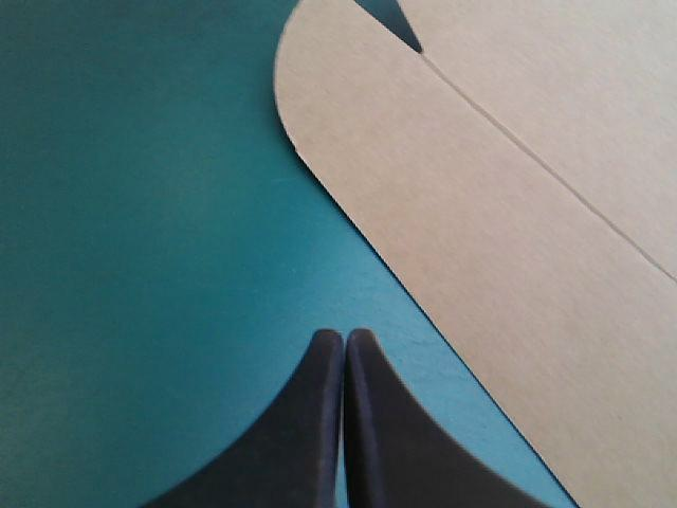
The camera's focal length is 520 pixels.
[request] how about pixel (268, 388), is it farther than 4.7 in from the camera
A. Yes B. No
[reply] A
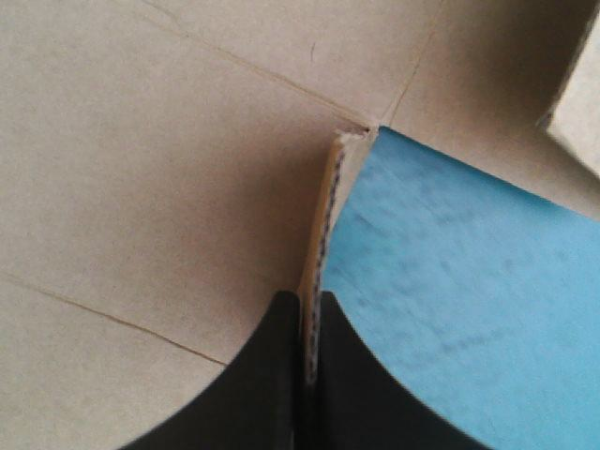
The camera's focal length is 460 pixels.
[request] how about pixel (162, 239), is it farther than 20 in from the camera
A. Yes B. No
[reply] B
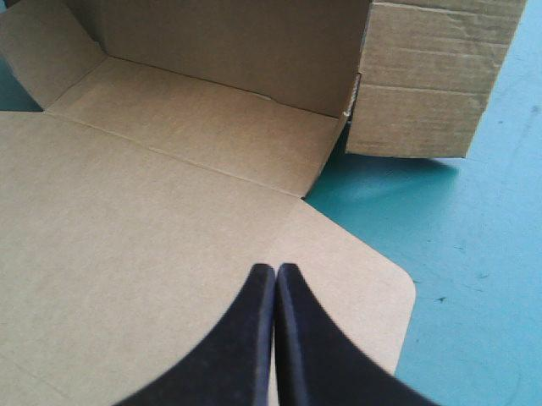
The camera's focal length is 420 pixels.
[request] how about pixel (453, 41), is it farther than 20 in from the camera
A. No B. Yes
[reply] A
